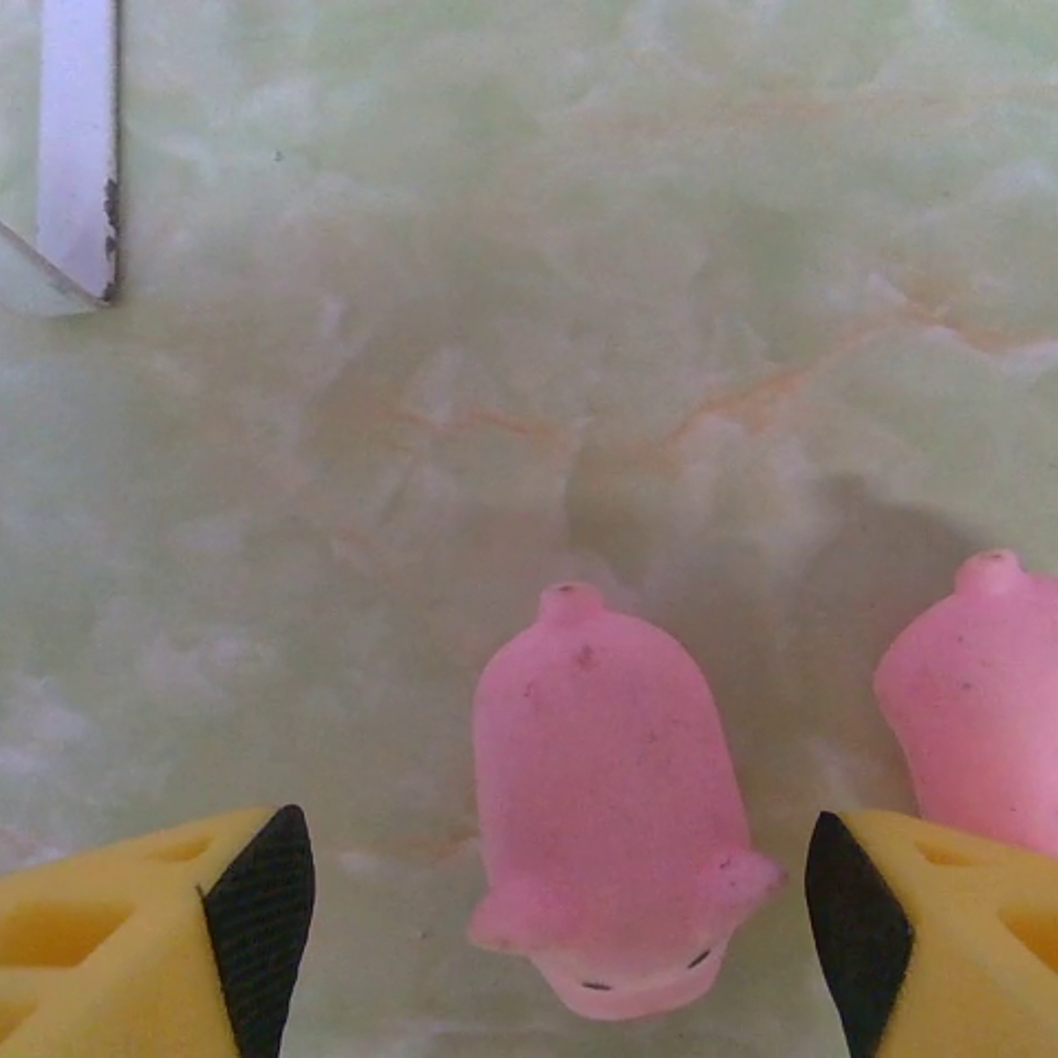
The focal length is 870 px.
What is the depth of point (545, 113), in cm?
13.3
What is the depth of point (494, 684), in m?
0.099
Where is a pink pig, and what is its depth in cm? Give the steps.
Pixel: (627, 871)
Opposite edges: (513, 951), (702, 674)
Span in the image = sqrt((702 - 513)^2 + (951 - 674)^2) = 335 px
Actual span: about 3.6 cm
Depth = focal length * actual span / span in the image = 870 * 3.6 / 335 = 9.3 cm
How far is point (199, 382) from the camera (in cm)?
12.8
